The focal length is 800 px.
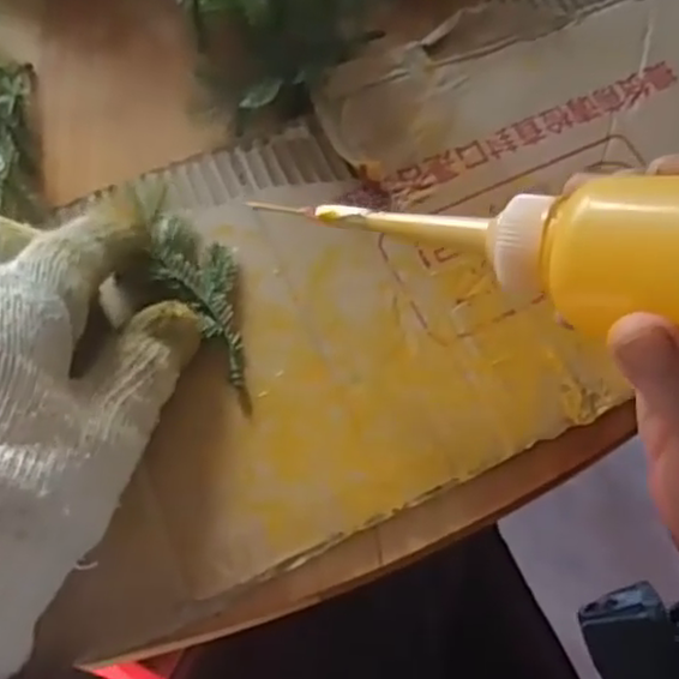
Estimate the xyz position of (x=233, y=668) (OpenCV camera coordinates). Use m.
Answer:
(-0.049, 0.153, 0.386)

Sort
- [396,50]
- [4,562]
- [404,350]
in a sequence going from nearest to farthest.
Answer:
1. [4,562]
2. [404,350]
3. [396,50]

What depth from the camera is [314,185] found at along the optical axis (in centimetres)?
33.5

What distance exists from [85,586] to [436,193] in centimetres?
19.6

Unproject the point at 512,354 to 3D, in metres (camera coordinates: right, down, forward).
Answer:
(0.067, 0.006, 0.304)

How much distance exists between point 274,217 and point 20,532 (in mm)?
154

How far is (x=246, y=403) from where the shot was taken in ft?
0.983

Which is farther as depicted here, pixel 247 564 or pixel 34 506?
pixel 247 564

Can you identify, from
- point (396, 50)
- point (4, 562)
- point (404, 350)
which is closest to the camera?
point (4, 562)

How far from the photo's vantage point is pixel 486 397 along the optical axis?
0.979ft

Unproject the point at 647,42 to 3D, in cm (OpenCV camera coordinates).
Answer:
(14.3, -13.8, 35.7)

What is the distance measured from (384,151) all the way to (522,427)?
129mm

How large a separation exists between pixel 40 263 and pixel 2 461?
0.219 ft

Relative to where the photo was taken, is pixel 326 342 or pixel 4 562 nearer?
pixel 4 562

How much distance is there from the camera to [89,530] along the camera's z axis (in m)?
0.254

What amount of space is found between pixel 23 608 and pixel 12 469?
4.1 cm

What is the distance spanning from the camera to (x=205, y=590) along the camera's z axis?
276mm

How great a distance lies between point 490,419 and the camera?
0.967ft

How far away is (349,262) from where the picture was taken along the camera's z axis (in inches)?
12.51

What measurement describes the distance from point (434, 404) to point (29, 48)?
24.8cm

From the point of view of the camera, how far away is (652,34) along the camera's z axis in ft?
1.177

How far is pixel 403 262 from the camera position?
320 mm

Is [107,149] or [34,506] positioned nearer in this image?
[34,506]
